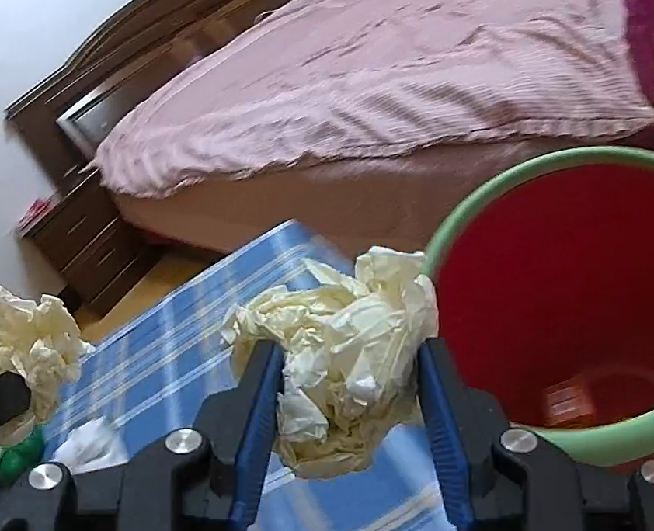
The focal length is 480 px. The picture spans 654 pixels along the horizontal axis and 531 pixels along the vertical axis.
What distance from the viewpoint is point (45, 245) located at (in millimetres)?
1735

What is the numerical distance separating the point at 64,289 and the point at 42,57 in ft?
3.804

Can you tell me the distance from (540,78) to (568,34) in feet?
0.408

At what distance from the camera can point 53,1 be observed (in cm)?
183.9

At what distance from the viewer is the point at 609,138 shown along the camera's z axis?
529 mm

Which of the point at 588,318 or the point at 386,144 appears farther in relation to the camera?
the point at 386,144

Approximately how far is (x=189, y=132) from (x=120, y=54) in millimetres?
1091

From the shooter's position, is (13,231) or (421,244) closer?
(421,244)

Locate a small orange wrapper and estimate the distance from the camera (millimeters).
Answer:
(568,403), 395 millimeters

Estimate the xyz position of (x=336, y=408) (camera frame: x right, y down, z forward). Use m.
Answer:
(0.002, 0.036, 0.115)

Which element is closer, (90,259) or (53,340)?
(53,340)

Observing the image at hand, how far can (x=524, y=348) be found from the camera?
0.410 m

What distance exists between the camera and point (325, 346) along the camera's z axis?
0.119 meters

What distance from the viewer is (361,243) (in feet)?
3.189

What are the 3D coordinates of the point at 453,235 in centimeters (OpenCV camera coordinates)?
(9.5, -2.2, 34.9)

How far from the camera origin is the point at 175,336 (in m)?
0.473

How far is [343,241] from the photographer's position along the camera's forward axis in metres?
1.011

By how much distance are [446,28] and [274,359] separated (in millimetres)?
1150
